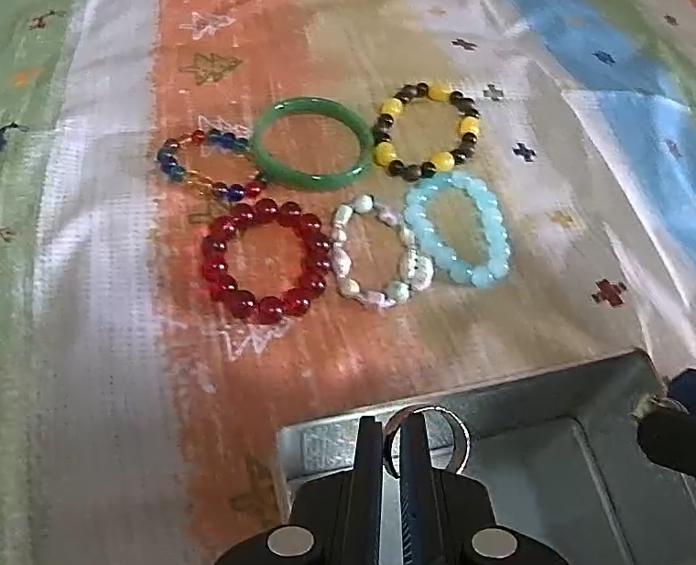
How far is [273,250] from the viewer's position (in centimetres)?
28.5

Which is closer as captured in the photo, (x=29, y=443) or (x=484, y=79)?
(x=29, y=443)

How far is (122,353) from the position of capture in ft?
0.785

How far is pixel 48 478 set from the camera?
20.1cm

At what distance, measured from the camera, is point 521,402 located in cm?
19.9

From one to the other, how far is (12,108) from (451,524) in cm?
37.9

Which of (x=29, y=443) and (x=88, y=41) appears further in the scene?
(x=88, y=41)

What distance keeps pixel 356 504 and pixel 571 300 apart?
0.229 metres

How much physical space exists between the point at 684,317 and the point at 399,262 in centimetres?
16.6

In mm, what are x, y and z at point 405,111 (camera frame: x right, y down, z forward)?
(36, -112, 354)

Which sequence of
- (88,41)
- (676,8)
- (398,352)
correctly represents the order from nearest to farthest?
(398,352)
(88,41)
(676,8)

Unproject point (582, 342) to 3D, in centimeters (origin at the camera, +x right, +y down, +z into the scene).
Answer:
(11.9, 3.0, 26.8)

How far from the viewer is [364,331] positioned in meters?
0.264

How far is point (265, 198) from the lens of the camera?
303 mm

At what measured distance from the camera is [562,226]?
0.315 meters

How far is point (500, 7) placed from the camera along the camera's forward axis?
18.05 inches

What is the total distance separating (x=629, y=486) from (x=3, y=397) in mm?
275

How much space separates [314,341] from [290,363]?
16 mm

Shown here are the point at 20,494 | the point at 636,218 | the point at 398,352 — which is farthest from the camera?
the point at 636,218

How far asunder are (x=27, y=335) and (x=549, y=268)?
0.896 feet

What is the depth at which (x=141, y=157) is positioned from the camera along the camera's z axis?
1.021ft

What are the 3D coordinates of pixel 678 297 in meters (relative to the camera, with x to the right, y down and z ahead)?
(0.192, 0.008, 0.288)
